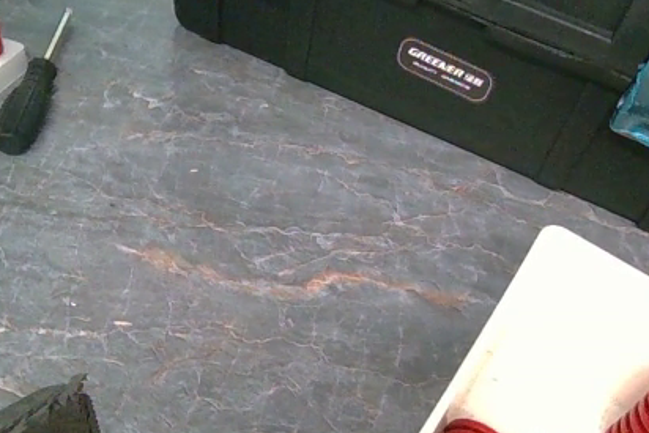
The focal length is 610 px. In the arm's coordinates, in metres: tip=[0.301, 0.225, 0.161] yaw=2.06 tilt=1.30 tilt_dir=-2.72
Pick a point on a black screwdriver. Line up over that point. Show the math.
Black screwdriver: pixel (22, 115)
Spot straight below the gripper: below the image
Gap right in the image ~ -0.160 m
Gap up in the image ~ 0.215 m
Image right, in the arm's axes = (cos(yaw), sin(yaw)) = (cos(2.06), sin(2.06)) = (-0.470, 0.883)
Image up, in the arm's axes = (-sin(yaw), cos(yaw)) = (-0.883, -0.470)
Move = gap right * image right + gap up * image up = -0.160 * (-0.470, 0.883) + 0.215 * (-0.883, -0.470) = (-0.115, -0.242) m
Goal = tip + move = (0.301, 0.225) + (-0.115, -0.242) = (0.186, -0.017) m
Distance to move = sqrt((-0.115)**2 + (-0.242)**2) = 0.268 m
Already lined up (within 0.02 m)? 0.268 >= 0.02, so no
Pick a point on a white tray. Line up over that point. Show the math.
White tray: pixel (582, 334)
Spot straight below the gripper: below the image
Gap right in the image ~ 0.125 m
Gap up in the image ~ 0.116 m
Image right, in the arm's axes = (cos(yaw), sin(yaw)) = (cos(2.06), sin(2.06)) = (-0.470, 0.883)
Image up, in the arm's axes = (-sin(yaw), cos(yaw)) = (-0.883, -0.470)
Move = gap right * image right + gap up * image up = 0.125 * (-0.470, 0.883) + 0.116 * (-0.883, -0.470) = (-0.161, 0.056) m
Goal = tip + move = (0.301, 0.225) + (-0.161, 0.056) = (0.140, 0.281) m
Distance to move = sqrt((-0.161)**2 + 0.056**2) = 0.170 m
Already lined up (within 0.02 m)? 0.170 >= 0.02, so no
